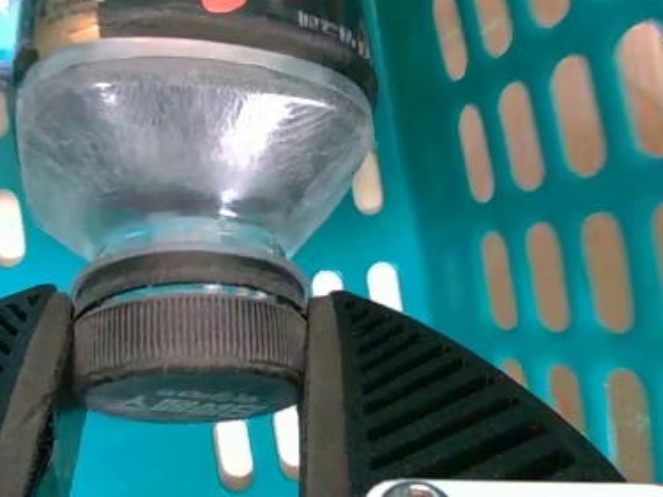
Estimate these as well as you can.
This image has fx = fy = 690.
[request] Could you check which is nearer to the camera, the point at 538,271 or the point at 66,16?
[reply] the point at 66,16
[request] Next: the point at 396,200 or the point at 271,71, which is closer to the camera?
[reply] the point at 271,71
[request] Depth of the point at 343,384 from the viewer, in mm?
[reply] 97mm
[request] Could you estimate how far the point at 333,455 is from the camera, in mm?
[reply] 83mm
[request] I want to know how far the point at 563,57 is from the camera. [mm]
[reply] 155mm
